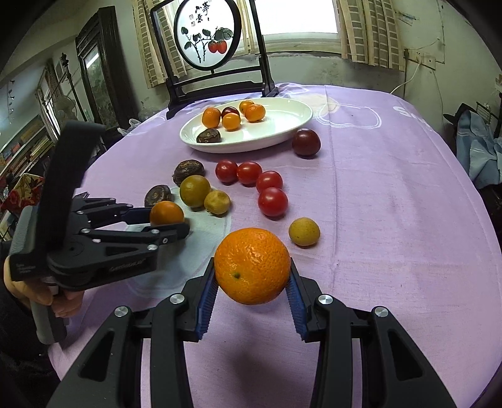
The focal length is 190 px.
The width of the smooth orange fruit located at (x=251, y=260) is 4.2 centimetres.
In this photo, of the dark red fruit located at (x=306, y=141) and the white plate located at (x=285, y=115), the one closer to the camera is the dark red fruit.
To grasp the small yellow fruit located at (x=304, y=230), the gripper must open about 2.7 centimetres.
